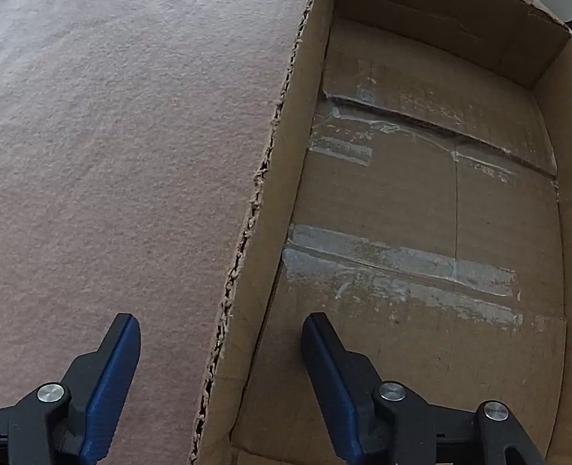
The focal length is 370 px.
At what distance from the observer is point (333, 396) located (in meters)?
0.086

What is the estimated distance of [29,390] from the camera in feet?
0.364

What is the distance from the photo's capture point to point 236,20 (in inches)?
7.93

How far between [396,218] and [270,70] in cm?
10.2

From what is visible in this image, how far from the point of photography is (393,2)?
19.2 centimetres

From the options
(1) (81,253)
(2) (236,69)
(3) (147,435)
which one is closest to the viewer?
(3) (147,435)

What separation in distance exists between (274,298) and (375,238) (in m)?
0.049

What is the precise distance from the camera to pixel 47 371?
116 mm

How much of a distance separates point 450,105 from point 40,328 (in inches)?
9.09

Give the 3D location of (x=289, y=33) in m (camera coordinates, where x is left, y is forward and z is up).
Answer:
(-0.006, 0.201, 0.119)

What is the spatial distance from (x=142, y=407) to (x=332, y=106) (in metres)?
0.158

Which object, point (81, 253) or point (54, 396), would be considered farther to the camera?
point (81, 253)

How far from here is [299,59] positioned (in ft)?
0.372

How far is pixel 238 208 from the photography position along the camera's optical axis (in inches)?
6.01

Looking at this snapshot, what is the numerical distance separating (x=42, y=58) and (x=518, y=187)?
11.44 inches

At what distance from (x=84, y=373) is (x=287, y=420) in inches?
2.84

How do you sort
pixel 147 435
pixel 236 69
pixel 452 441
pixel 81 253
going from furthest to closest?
pixel 236 69 → pixel 81 253 → pixel 147 435 → pixel 452 441

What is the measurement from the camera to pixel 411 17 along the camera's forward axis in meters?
0.197

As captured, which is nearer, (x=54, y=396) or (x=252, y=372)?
(x=54, y=396)

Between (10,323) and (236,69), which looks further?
(236,69)

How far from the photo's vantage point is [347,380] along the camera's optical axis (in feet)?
0.280

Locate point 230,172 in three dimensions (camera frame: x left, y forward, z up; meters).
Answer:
(0.024, 0.159, 0.026)

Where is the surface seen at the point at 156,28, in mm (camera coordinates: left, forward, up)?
(75, 192, 126)
